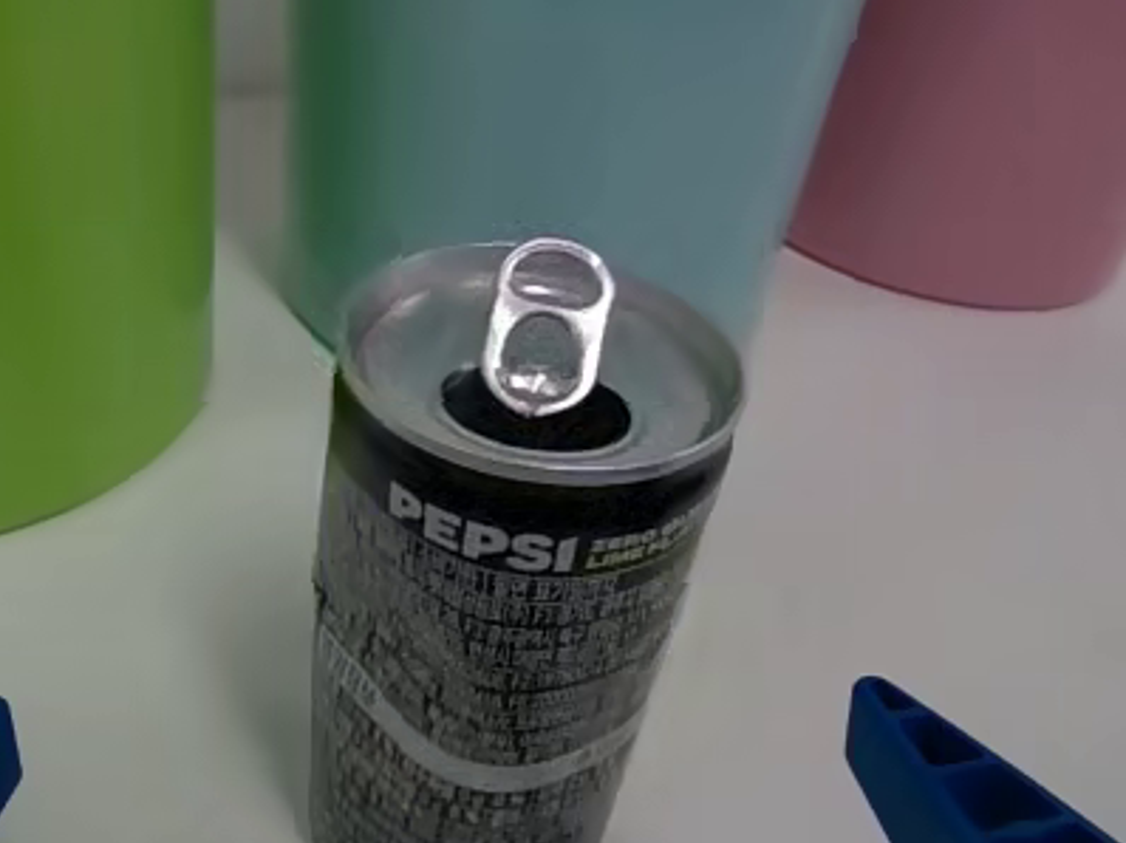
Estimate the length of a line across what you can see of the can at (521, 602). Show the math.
Actual size ≈ 5.0 cm
Endpoints: (318, 536), (665, 649)
Size in the image = √((665 - 318)² + (649 - 536)²) = 365 px
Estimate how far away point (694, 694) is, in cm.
23.3
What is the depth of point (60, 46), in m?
0.199
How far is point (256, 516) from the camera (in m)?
0.267
